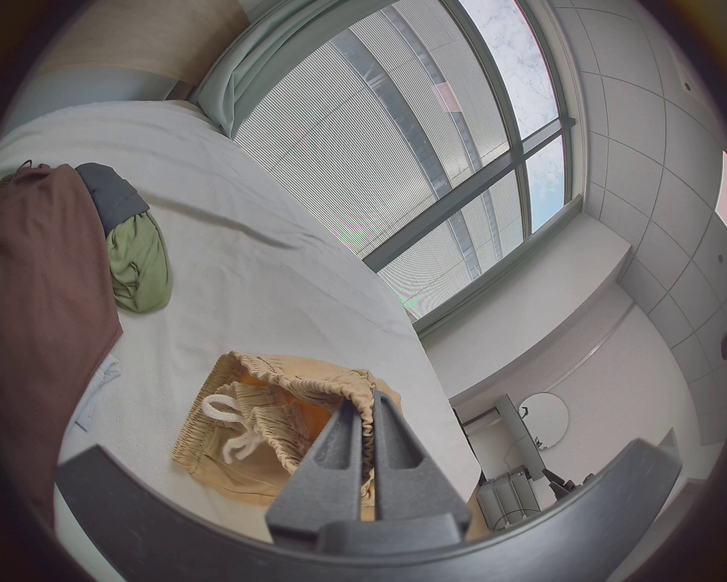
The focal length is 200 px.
Query: How far does the camera sit from the spot at pixel column 331, row 254, in centimetres? Just the number.
Result: 91.9
Query: What depth does the camera see the spot at pixel column 500, row 172 at, in centimetres? Just the number.
Result: 118.9
Query: At what distance from the camera does the spot at pixel column 344, row 249 appear, in centimetres? Just the number.
Result: 118.1
Query: What's the distance to the spot at pixel column 505, row 379 from the camera position, in centimetres? Just the number.
Result: 183.6
Query: which one closer to camera, the spot at pixel column 530, row 263 or the spot at pixel column 263, row 291?
Result: spot at pixel column 263, row 291
